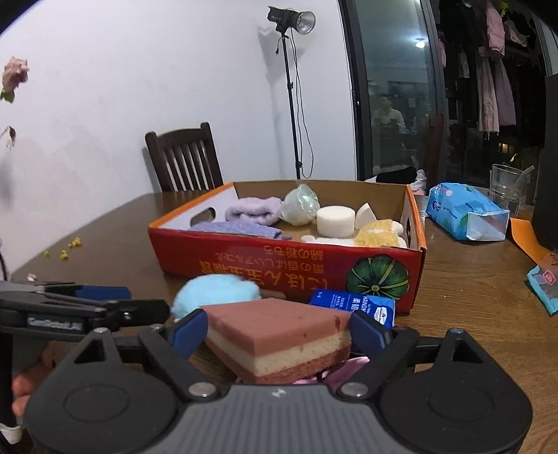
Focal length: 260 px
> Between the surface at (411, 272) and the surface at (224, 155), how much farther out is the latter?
1133mm
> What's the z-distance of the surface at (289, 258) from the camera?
240mm
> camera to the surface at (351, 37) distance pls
1297mm
